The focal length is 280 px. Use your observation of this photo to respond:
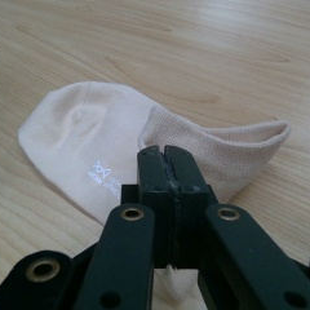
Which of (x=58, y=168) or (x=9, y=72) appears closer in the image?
(x=58, y=168)

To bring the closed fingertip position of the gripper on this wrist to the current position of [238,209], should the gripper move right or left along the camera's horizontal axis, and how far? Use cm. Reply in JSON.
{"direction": "right", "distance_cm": 1.9}

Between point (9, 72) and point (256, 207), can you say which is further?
point (9, 72)

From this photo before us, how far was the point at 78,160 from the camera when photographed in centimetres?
16.1

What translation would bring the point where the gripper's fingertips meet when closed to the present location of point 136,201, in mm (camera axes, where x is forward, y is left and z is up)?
(-27, 9, -8)

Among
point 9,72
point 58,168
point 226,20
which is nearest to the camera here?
point 58,168

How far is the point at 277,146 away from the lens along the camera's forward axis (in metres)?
0.12

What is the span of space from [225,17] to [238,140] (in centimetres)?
16.1

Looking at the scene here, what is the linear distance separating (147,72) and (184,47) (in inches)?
1.63

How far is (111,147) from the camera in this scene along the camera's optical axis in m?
0.16

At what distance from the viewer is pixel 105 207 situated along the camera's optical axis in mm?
137

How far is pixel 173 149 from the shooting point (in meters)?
0.11

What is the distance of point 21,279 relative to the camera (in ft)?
0.17

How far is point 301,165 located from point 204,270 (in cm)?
10.1

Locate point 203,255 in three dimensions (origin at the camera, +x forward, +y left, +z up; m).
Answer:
(0.078, -0.013, -0.027)

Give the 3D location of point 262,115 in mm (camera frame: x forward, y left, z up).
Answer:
(174, -66, 24)

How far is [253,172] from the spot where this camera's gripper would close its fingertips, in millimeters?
45

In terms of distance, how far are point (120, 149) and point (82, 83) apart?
2.47 inches

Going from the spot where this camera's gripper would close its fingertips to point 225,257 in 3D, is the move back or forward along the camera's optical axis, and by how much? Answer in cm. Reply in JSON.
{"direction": "back", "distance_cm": 5.1}

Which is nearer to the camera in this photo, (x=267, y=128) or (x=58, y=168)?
(x=267, y=128)

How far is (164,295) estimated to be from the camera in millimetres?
95

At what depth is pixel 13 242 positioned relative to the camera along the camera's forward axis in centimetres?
13.5

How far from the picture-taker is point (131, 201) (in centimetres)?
8.6

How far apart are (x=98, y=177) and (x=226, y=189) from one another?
0.07 meters

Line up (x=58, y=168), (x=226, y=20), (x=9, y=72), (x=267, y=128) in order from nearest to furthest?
(x=267, y=128) → (x=58, y=168) → (x=9, y=72) → (x=226, y=20)

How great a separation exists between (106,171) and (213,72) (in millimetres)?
109

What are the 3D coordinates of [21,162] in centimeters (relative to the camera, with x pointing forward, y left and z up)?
(16.5, 8.1, -0.4)
